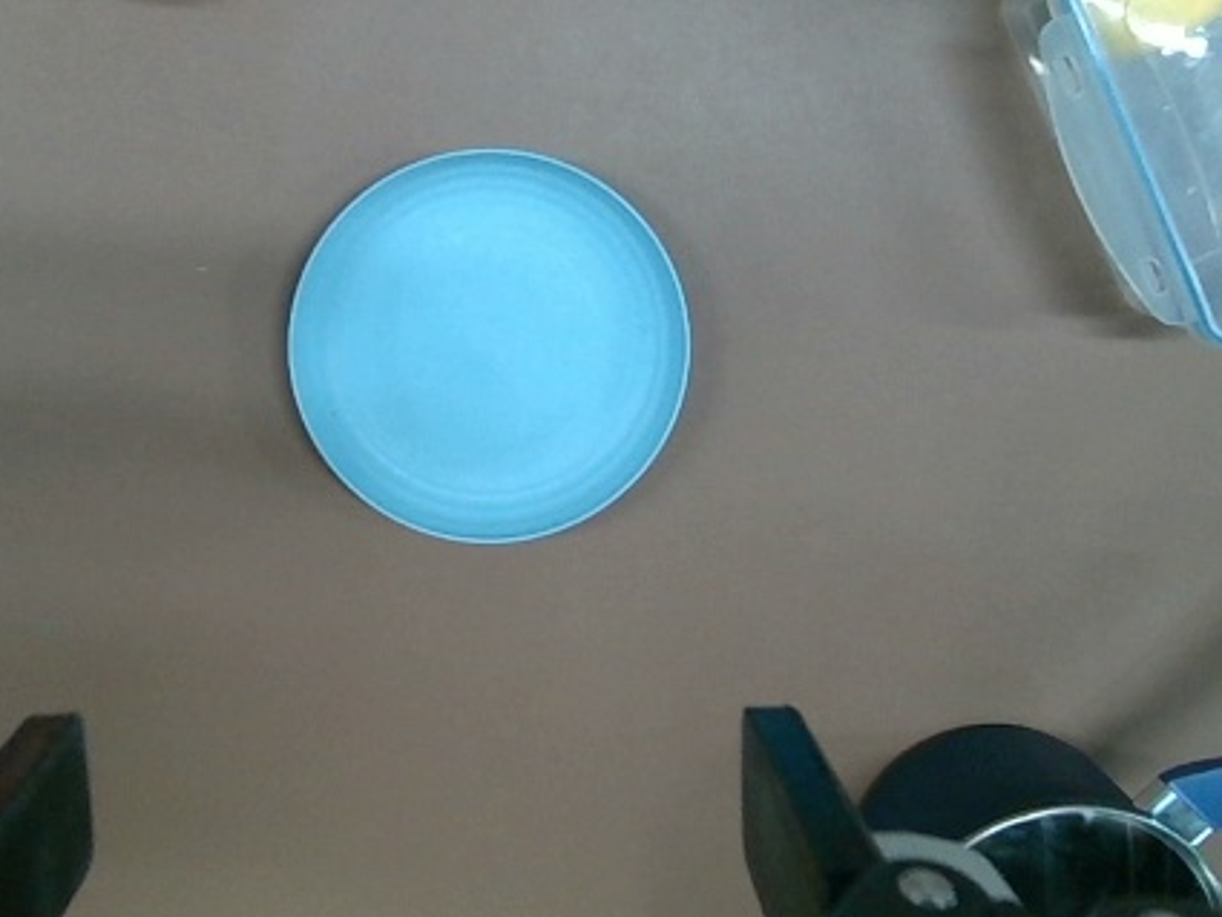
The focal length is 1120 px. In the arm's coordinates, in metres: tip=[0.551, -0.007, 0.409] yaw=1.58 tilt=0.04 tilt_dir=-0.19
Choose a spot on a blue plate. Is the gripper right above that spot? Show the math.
Blue plate: at (487, 346)
Where the gripper would land: (469, 318)
Error right in the picture ≈ 0.009 m
Error up in the picture ≈ -0.015 m
Picture right, in the arm's axes = (cos(yaw), sin(yaw)) = (cos(1.58), sin(1.58)) = (-0.009, 1.000)
Picture up, in the arm's axes = (-sin(yaw), cos(yaw)) = (-1.000, -0.009)
Move = error right × picture right + error up × picture up = 0.009 × (-0.009, 1.000) + (-0.015) × (-1.000, -0.009) = (0.015, 0.009) m
Target = tip + move = (0.551, -0.007) + (0.015, 0.009) = (0.566, 0.002) m
Distance to move = √(0.015² + 0.009²) = 0.017 m
Lined up (within 0.02 m)? 0.017 < 0.02, so yes
